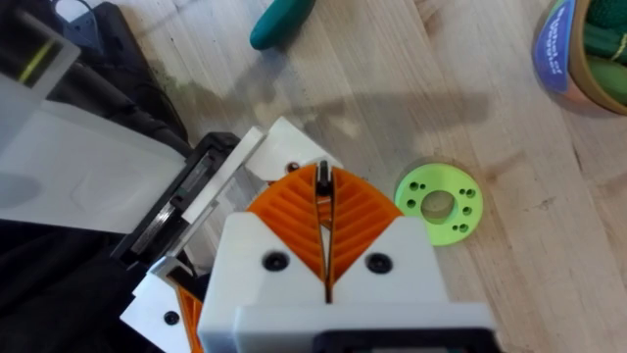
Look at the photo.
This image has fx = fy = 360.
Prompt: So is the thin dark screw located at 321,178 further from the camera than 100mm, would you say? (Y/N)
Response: Y

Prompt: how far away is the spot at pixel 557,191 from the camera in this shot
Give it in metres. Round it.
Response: 0.37m

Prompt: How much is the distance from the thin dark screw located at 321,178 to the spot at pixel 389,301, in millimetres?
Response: 75mm

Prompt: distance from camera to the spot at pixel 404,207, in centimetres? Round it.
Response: 38cm

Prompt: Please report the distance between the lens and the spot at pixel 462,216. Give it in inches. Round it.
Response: 15in

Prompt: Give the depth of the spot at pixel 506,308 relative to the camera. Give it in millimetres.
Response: 402mm

